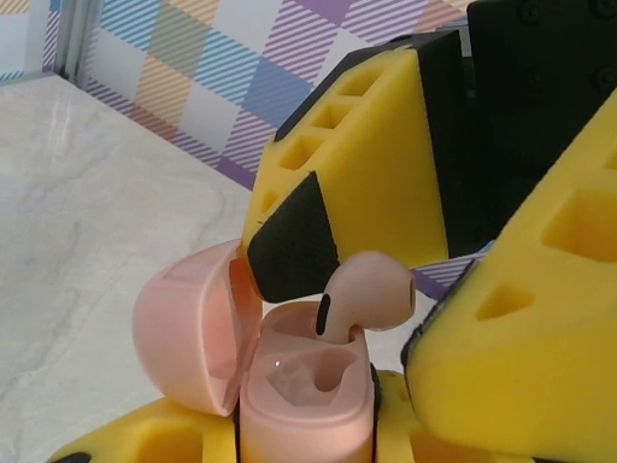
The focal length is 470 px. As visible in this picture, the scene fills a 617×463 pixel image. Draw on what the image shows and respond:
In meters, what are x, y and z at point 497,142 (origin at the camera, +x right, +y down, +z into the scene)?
(0.052, -0.025, 0.130)

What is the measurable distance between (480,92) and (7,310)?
0.41 metres

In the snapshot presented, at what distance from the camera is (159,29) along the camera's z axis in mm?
719

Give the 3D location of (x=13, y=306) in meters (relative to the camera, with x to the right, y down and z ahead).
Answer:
(-0.251, 0.064, 0.399)

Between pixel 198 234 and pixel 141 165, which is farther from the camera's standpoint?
pixel 141 165

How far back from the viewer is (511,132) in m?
0.13

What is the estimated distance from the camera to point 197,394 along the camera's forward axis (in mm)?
65

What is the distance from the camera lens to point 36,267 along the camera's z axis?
43.9 cm

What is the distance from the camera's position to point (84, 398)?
1.205ft

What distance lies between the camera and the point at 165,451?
6.8 cm

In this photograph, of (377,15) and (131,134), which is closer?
(377,15)

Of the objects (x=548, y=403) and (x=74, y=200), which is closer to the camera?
(x=548, y=403)

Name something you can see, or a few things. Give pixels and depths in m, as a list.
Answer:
- pink charging case [300, 415]: 0.062 m
- pale pink earbud [370, 292]: 0.078 m

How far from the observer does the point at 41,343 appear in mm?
385

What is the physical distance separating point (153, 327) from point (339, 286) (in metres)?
0.03

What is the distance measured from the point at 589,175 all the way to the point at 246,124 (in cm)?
71.6

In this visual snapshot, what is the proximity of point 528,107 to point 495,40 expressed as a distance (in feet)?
0.06

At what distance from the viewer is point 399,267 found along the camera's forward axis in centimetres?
7.9
